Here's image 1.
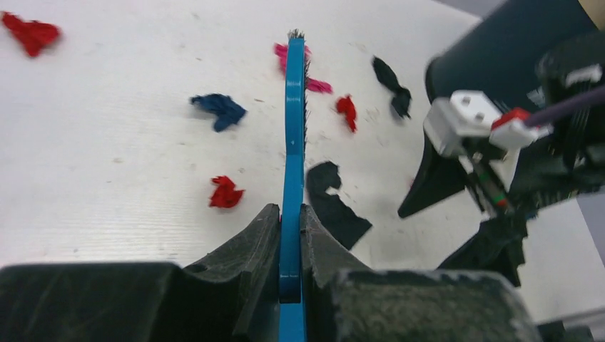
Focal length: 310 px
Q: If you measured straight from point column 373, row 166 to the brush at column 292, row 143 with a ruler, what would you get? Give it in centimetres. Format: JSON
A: {"result_cm": 34.1}
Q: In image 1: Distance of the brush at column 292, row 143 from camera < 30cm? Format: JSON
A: {"result": true}
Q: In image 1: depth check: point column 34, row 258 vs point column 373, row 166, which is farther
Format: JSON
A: {"result": "point column 373, row 166"}
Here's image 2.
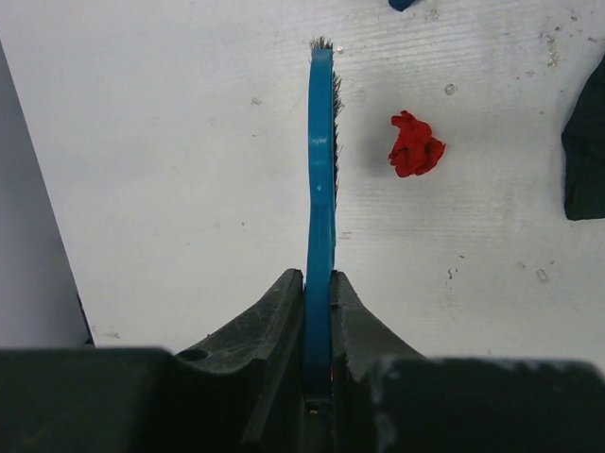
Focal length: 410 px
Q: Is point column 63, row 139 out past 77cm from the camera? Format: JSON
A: {"result": false}
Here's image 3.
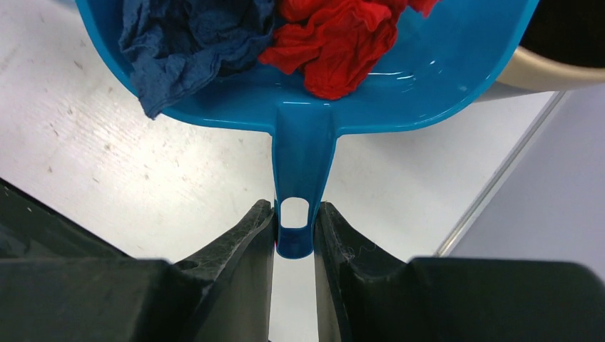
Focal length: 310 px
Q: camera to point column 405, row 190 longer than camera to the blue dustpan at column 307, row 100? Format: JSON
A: {"result": true}
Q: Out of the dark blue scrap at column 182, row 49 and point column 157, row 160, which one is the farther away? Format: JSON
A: {"result": "point column 157, row 160"}
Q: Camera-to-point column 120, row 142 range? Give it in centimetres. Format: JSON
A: {"result_cm": 36.2}
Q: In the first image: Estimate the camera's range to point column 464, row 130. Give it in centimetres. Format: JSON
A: {"result_cm": 20.6}
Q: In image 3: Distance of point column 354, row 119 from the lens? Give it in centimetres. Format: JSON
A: {"result_cm": 9.8}
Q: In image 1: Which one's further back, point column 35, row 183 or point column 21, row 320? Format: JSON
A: {"result": "point column 35, row 183"}
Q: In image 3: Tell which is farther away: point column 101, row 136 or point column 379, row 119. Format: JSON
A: {"result": "point column 101, row 136"}
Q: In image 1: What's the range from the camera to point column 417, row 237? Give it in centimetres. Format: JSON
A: {"result_cm": 46.0}
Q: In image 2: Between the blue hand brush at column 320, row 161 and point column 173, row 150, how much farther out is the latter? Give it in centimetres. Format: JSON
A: {"result_cm": 21.3}
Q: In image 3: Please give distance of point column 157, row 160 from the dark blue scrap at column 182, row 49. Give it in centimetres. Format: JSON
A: {"result_cm": 31.9}
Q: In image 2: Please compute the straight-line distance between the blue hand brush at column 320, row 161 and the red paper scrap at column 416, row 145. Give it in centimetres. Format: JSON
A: {"result_cm": 14.3}
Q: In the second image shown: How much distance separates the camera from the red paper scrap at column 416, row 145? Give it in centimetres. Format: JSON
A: {"result_cm": 25.5}
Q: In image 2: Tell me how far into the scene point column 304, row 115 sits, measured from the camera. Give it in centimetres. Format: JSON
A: {"result_cm": 29.8}
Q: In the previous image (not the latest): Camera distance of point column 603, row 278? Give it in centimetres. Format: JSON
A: {"result_cm": 26.3}
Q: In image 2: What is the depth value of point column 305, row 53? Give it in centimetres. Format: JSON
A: {"result_cm": 28.4}
